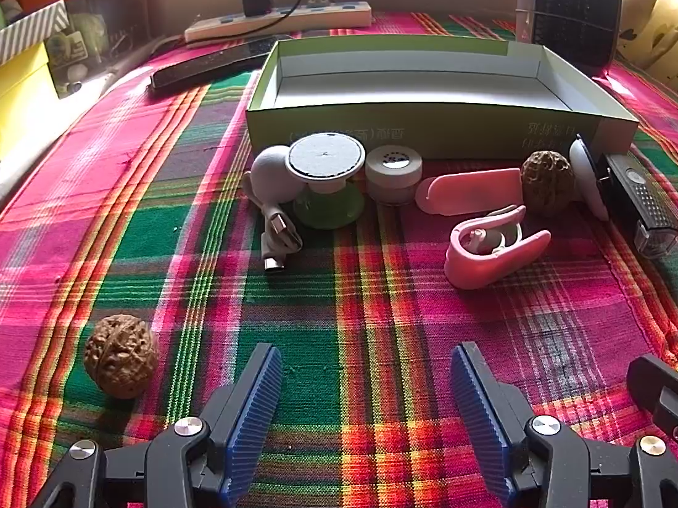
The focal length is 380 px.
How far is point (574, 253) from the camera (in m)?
0.161
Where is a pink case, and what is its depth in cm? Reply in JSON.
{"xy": [489, 250], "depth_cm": 14.6}
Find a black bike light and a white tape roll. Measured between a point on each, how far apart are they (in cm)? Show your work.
Black bike light: pixel (643, 201), depth ≈ 15.7 cm
White tape roll: pixel (393, 173), depth ≈ 16.8 cm
Offset in the image plane ≈ 13.1 cm
Depth offset = 16.8 - 15.7 = 1.1 cm
Straight-line distance = √(offset in the image plane² + depth offset²) = √(13.1² + 1.1²) = 13.1 cm
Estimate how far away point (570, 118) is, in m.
0.187
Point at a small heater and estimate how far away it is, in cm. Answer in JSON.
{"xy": [572, 10], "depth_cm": 28.7}
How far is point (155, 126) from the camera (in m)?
0.257
